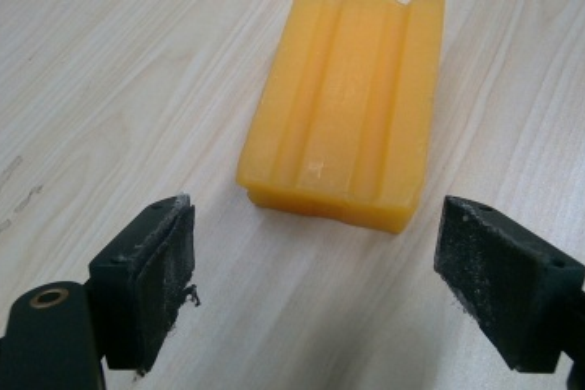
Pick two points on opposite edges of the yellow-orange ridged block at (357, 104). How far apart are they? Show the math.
True size ≈ 6.7 cm
Edges: (266, 88), (429, 118)
Size in pixels = sqrt((429 - 266)^2 + (118 - 88)^2) = 166 px
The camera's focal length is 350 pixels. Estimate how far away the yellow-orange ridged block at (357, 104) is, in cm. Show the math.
Distance = focal length * true size / size in pixels = 350 * 6.7 / 166 = 14.1 cm
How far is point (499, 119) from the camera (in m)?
0.164
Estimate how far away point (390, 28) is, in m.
0.155
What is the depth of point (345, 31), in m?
0.156
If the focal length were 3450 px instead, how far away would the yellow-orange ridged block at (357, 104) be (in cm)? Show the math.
Distance = focal length * true size / size in pixels = 3450 * 6.7 / 166 = 139.2 cm
